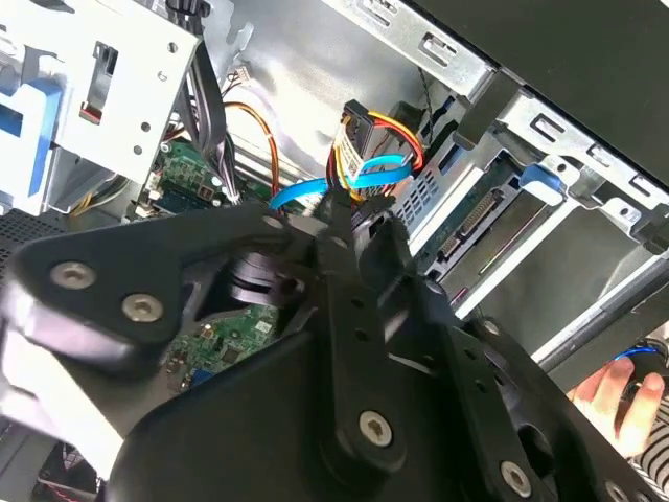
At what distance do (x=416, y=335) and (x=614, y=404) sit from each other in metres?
0.381

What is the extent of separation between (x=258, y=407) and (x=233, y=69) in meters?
0.270

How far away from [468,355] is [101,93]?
14.8 cm

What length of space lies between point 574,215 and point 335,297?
8.30 inches

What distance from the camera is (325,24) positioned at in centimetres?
27.1

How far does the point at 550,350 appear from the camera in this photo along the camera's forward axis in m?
0.197

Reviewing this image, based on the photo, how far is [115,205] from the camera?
0.340 m

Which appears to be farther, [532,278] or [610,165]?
[532,278]

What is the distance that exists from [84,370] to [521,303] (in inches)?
9.86

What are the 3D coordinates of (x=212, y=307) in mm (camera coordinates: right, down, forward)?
(-29, 14, 101)

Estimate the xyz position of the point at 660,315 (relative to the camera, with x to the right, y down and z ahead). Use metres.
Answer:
(0.139, 0.028, 0.174)

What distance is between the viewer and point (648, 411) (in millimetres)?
362

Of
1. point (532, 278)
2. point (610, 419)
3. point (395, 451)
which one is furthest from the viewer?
point (610, 419)

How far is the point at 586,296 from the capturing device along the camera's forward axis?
0.205 m

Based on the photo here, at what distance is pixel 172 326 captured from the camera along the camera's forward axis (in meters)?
0.068

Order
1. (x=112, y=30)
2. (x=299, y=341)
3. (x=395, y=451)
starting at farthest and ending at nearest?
(x=112, y=30) → (x=299, y=341) → (x=395, y=451)

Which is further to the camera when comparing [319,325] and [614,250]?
[614,250]

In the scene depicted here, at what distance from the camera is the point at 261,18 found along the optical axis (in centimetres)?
27.0

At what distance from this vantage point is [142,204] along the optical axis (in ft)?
1.019

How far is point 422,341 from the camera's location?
10.3cm

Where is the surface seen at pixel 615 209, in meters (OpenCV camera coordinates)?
(0.114, -0.016, 0.166)

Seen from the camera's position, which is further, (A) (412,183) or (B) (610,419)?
(B) (610,419)

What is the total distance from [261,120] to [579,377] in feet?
0.793
